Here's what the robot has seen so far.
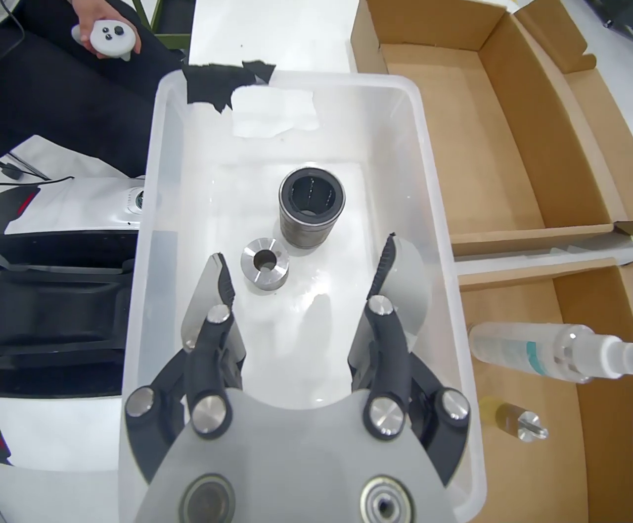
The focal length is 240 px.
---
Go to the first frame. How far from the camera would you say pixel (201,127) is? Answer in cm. Looks like 21.0 cm.
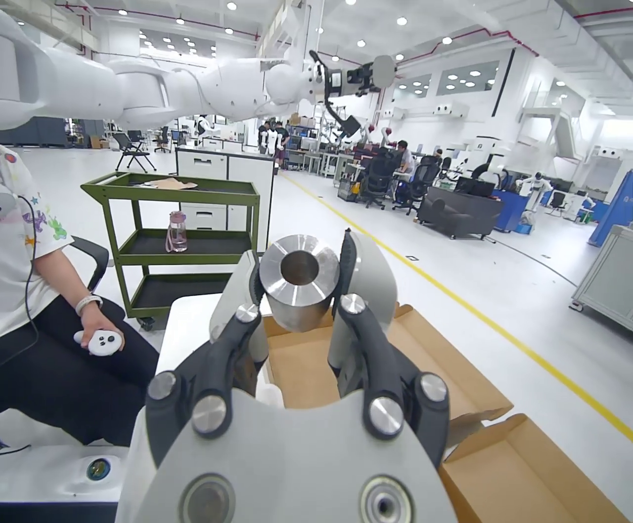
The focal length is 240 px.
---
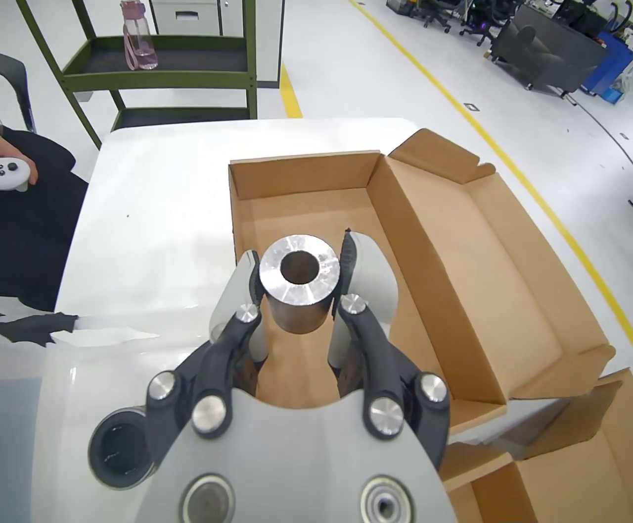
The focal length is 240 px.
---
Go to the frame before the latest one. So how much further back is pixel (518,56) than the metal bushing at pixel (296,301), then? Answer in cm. 380.4 cm farther.
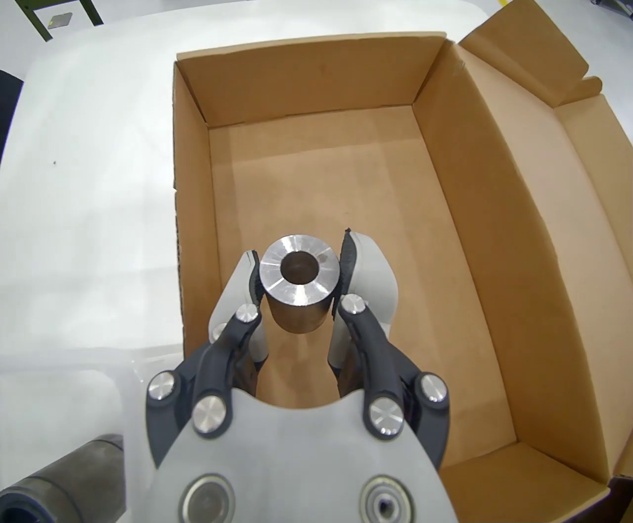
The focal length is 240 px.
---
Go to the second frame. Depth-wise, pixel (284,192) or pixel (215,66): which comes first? Pixel (215,66) is the nearer one.
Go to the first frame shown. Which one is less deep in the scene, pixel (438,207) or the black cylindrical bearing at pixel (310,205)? Pixel (438,207).
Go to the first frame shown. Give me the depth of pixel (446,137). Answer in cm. Somewhere near 28.5 cm.
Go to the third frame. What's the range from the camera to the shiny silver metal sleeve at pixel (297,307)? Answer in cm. The depth is 10.1 cm.
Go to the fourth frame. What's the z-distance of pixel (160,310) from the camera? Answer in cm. Around 18.0 cm.
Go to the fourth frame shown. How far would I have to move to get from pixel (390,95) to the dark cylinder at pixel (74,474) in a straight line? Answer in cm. That's roughly 34.9 cm.
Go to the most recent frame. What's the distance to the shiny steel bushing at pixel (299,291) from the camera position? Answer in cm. It's 10.4 cm away.
